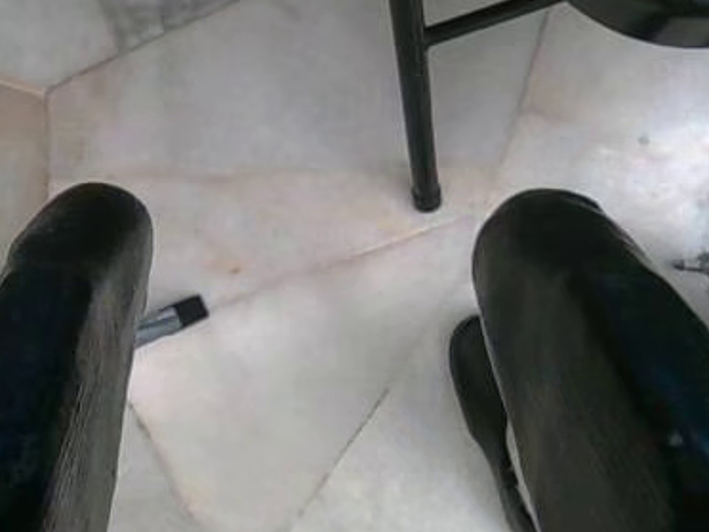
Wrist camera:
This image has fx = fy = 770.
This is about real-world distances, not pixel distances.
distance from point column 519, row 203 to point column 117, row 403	5.4 cm
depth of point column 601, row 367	7.3 cm
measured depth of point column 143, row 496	56.5 cm
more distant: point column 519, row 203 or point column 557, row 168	point column 557, row 168
